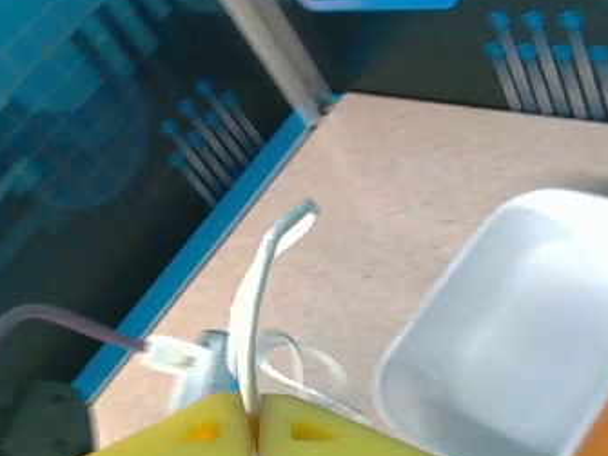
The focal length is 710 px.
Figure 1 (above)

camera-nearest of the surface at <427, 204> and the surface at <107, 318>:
the surface at <427, 204>
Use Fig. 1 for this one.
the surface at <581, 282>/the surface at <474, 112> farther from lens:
the surface at <474, 112>
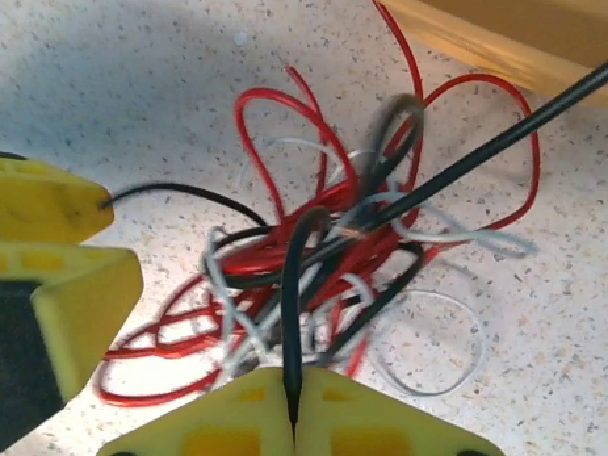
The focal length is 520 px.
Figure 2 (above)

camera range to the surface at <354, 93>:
25.3 centimetres
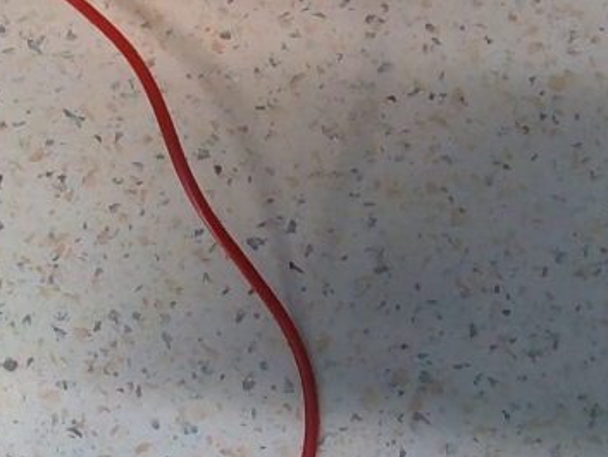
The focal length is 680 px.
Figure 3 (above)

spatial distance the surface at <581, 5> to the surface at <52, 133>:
13.9 centimetres
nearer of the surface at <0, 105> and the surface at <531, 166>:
the surface at <531, 166>
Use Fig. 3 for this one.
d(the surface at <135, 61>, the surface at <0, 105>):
4.8 centimetres
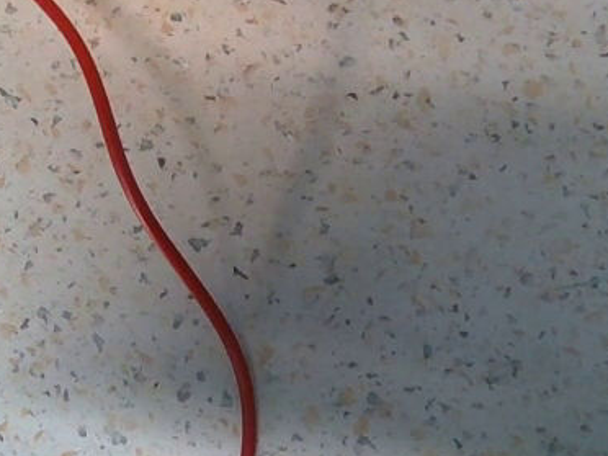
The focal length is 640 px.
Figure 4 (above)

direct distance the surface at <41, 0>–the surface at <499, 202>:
11.5 centimetres
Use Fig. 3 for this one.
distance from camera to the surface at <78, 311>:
17.4 centimetres
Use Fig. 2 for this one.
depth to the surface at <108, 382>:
28.0 centimetres
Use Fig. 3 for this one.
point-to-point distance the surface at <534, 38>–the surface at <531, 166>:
3.2 centimetres
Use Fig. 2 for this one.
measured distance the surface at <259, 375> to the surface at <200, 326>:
18.9 centimetres
